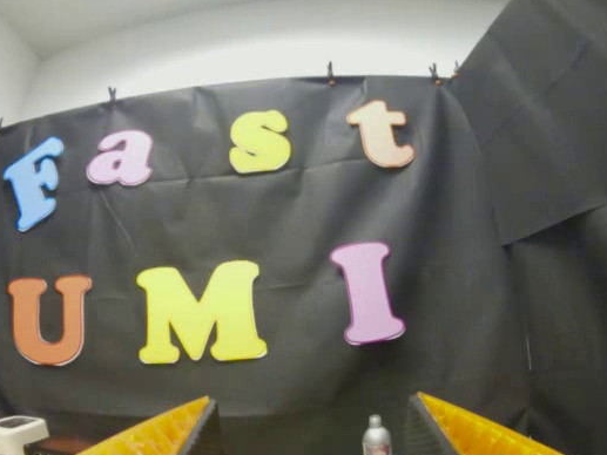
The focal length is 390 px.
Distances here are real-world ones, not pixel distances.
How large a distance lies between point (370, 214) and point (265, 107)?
1.942 ft

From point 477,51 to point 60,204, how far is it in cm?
155.7

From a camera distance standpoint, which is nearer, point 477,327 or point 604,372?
point 604,372

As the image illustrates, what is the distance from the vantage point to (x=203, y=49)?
1841 millimetres

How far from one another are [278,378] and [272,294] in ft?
0.84

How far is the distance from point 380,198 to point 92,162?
979mm

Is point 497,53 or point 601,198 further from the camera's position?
point 497,53

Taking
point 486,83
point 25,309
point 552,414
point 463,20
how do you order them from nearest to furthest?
point 552,414 < point 25,309 < point 486,83 < point 463,20

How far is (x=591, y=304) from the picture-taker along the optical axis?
0.67m

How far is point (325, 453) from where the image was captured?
0.83 metres

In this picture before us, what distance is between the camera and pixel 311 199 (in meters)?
1.13

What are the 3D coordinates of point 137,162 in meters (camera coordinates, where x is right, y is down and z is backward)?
(-0.559, -0.259, -1.184)

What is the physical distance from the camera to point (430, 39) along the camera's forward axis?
1885mm

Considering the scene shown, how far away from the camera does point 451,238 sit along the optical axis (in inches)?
41.98

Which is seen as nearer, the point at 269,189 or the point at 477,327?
the point at 477,327

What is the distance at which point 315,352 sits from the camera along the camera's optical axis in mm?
939

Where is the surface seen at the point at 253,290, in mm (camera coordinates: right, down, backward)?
(-139, 194, -1019)

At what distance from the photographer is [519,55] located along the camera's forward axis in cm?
89.0

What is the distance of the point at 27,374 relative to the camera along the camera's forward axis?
0.80 meters

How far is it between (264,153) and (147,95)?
58.8cm

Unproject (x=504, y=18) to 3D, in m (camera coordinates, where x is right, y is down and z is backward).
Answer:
(0.641, -0.791, -0.919)

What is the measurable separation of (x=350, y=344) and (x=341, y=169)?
59.9 cm

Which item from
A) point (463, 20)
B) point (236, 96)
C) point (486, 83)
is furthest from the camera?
point (463, 20)
